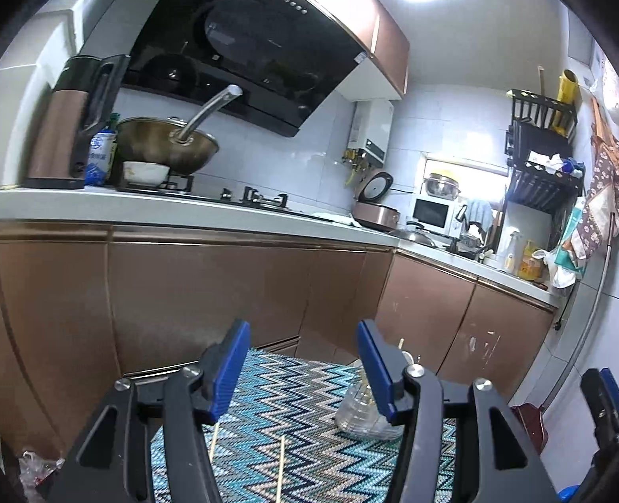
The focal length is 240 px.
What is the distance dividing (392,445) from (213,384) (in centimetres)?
45.4

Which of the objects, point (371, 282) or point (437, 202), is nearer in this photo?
point (371, 282)

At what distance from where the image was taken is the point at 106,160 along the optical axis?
17.46 inches

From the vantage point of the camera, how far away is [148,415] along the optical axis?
60mm

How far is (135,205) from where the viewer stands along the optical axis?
32.4 centimetres

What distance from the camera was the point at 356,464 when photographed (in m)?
0.285

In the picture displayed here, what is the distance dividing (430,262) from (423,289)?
13.3 cm

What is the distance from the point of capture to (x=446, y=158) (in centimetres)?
148.3

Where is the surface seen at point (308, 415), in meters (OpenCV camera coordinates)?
(0.000, 0.315, 0.392)

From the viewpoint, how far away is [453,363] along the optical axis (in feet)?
3.058

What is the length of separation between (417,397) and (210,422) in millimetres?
71

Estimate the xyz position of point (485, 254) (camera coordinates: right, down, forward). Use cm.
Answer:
(104.5, 1.0, 116.5)

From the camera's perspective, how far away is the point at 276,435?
32.8 cm

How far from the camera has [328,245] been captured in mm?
754

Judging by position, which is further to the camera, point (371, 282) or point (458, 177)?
point (458, 177)

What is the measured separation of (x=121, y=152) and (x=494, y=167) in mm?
1974

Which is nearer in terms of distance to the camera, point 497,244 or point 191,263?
point 191,263
